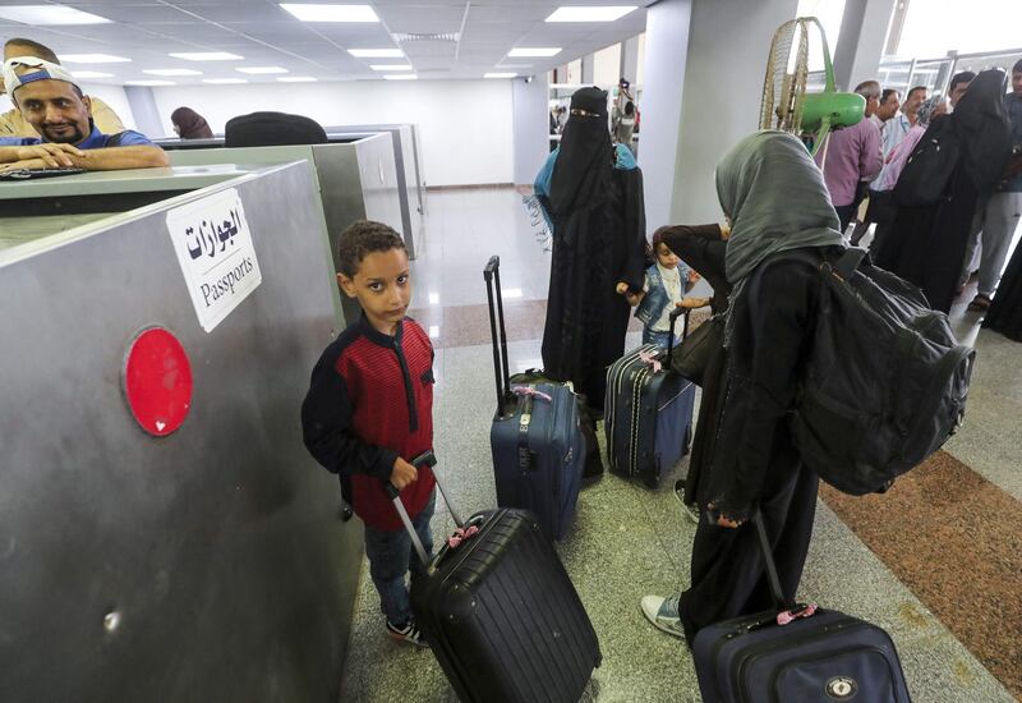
What's the distance between the blue rolling suitcase located at (534, 436) and the black backpack located at (875, 376), in feet? Reply in plain English.
Answer:
Estimated: 3 ft.
How far away from the viewer does the blue rolling suitcase located at (534, 436) sit, in feet? Reply in plain English.
Answer:
It's 6 ft away.
Next, the distance between the point at (506, 537) and the point at (629, 588). (in feet) Reply in plain English.
Answer:
Around 3 ft.
Does the boy located at (378, 412) appear deeper in the image than the black backpack located at (875, 376)? True or false?
Answer:
true
